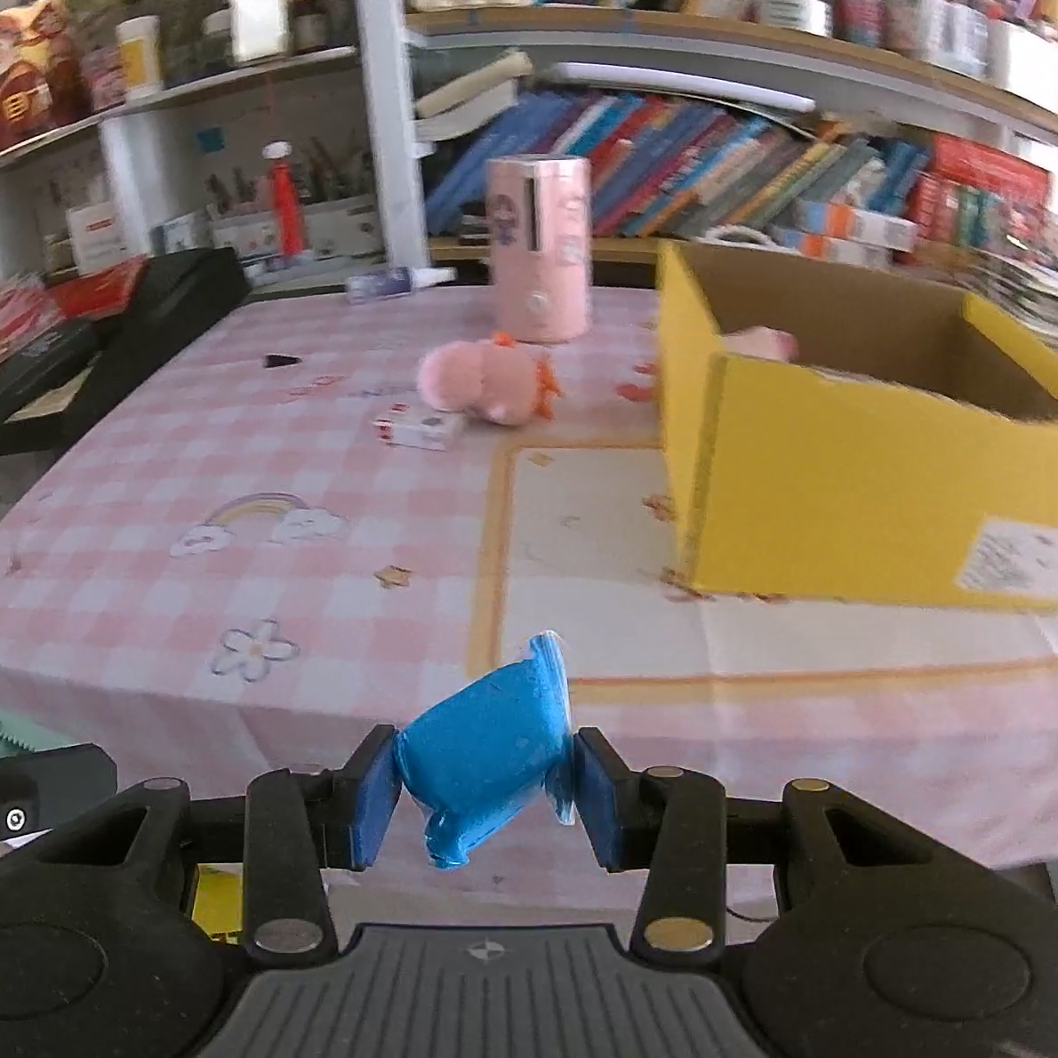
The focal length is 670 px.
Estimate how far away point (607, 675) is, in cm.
27.2
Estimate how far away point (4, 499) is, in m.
1.07
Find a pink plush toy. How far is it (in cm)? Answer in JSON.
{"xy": [484, 382], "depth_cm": 41.0}
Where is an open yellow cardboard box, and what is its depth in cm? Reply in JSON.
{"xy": [862, 493], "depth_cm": 25.0}
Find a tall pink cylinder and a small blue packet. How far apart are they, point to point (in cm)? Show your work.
Tall pink cylinder: pixel (540, 249), depth: about 49.3 cm
Small blue packet: pixel (486, 751), depth: about 12.7 cm
Offset across the image: about 30.9 cm
Depth offset = 49.3 - 12.7 = 36.6 cm
Total distance = sqrt(offset across the image^2 + depth offset^2) = sqrt(30.9^2 + 36.6^2) = 47.9 cm
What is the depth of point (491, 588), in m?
0.32
